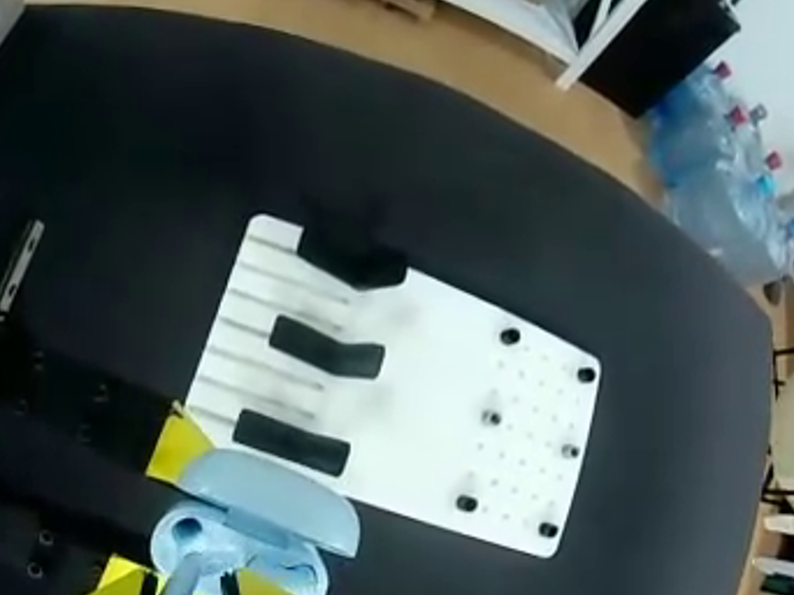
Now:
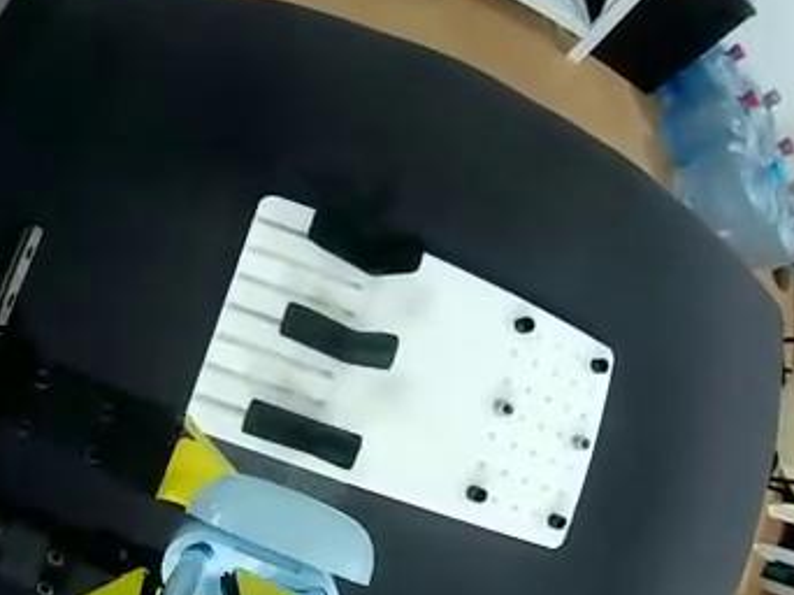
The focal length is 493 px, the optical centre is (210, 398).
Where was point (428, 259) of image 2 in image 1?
[412, 273]
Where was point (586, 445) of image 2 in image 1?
[575, 454]
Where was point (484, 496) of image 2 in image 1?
[474, 505]
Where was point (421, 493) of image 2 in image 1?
[410, 503]
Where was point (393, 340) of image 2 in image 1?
[379, 350]
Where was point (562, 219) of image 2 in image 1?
[546, 234]
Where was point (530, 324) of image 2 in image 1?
[516, 335]
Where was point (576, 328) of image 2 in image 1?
[562, 339]
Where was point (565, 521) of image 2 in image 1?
[557, 530]
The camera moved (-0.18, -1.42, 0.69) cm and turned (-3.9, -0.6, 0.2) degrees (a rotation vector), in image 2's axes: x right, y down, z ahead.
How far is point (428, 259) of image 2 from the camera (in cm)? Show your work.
In image 1: (412, 273)
Lens distortion: too large to triangulate
Depth ~ 29.1 cm
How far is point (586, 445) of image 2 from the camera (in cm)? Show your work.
In image 1: (575, 454)
Lens distortion: too large to triangulate
Depth ~ 28.4 cm
